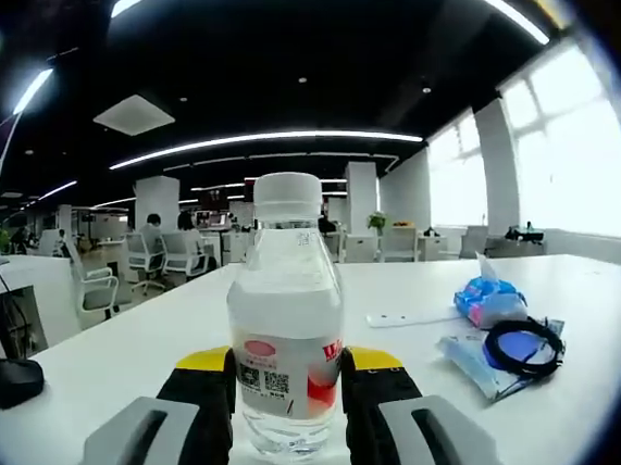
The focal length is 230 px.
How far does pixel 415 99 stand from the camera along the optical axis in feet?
9.902

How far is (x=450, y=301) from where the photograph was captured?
40.8cm

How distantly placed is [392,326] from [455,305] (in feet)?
0.553

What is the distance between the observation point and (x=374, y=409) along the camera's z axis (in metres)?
0.055

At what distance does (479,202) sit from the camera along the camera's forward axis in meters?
2.886

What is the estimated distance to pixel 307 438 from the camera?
9.6cm

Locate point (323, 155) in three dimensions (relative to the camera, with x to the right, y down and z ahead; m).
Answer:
(0.342, -1.909, 5.520)

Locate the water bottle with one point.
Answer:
[284, 326]

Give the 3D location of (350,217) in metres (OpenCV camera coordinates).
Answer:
(0.974, -0.356, 5.513)

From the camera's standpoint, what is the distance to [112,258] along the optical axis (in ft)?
10.385

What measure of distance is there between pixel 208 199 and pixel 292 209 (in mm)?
4524

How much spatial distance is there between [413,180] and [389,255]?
3.040 meters

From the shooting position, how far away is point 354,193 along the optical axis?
5.593 metres

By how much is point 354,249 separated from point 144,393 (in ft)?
10.003

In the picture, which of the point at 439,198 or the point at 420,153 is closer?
the point at 439,198

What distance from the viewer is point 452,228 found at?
346.7 centimetres

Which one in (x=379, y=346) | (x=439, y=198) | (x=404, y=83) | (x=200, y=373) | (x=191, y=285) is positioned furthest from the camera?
(x=439, y=198)

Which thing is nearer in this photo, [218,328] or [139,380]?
[139,380]
